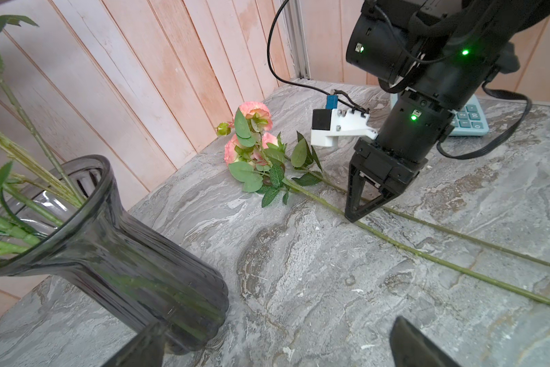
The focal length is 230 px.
how far the vase seen at (76,249) from gripper fingers
Round it. Something like 6 in.
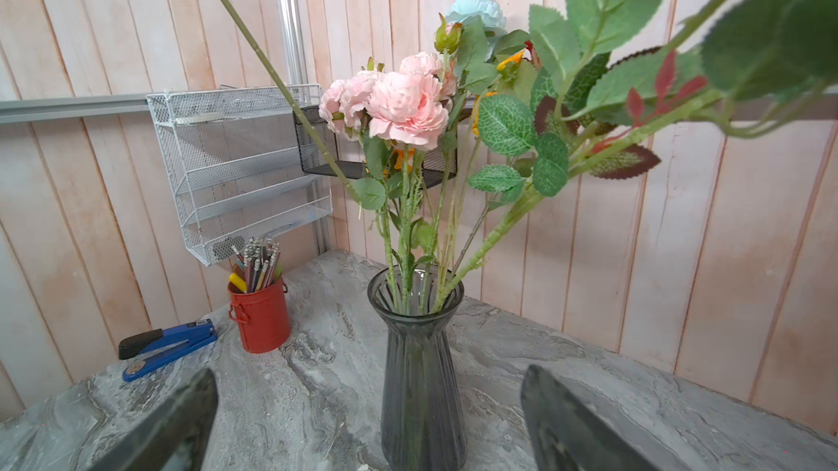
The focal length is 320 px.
how far the vase seen at (423,432) from gripper fingers
Round it. Something like 12 in.
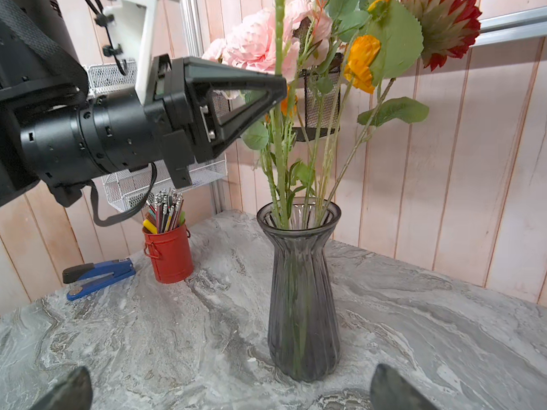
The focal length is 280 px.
how far the vase seen at (302,330) from gripper fingers
Round it. Something like 11 in.
